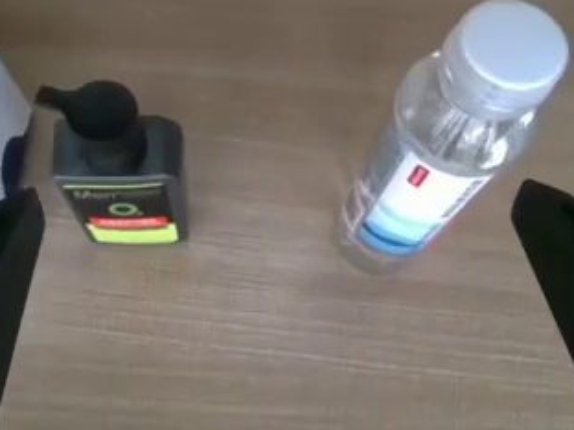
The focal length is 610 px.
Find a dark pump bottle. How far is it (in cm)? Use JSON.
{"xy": [116, 146], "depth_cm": 26.9}
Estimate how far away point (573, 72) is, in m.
0.455
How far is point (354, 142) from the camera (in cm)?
42.7
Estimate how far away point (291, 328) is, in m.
0.378
